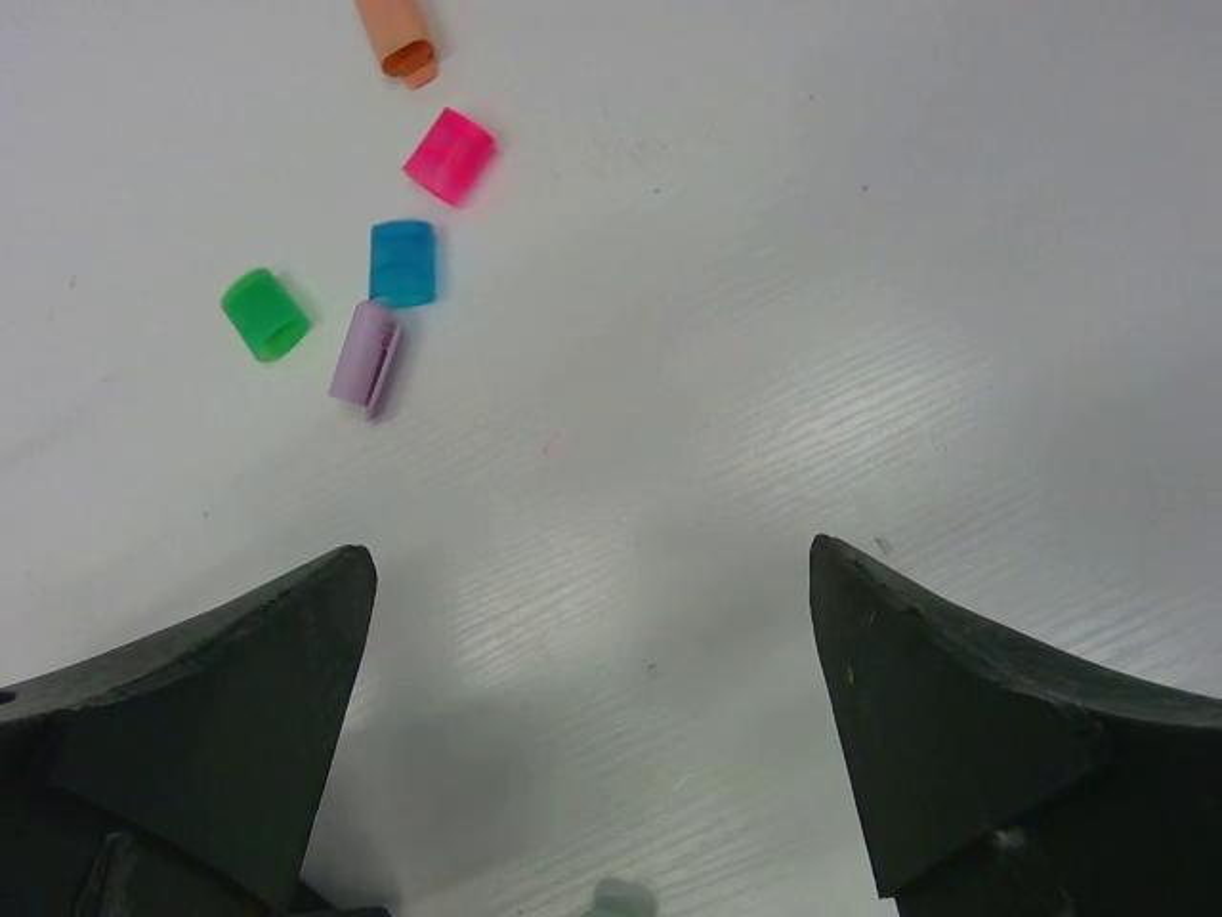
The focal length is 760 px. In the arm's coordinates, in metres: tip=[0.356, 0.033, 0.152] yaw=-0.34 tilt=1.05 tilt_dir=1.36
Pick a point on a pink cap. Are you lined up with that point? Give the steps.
Pink cap: at (455, 148)
Spot straight below the gripper: (682, 572)
Error right in the picture: about -0.081 m
Error up in the picture: about 0.163 m
Picture right, in the arm's axes = (cos(yaw), sin(yaw)) = (cos(-0.34), sin(-0.34)) = (0.943, -0.333)
Picture up, in the arm's axes = (-sin(yaw), cos(yaw)) = (0.333, 0.943)
Move = error right * picture right + error up * picture up = -0.081 * (0.943, -0.333) + 0.163 * (0.333, 0.943) = (-0.022, 0.181) m
Target = tip + move = (0.356, 0.033) + (-0.022, 0.181) = (0.334, 0.214) m
Length of the move = sqrt((-0.022)^2 + 0.181^2) = 0.182 m
Lined up (within 0.02 m)? 0.182 >= 0.02, so no
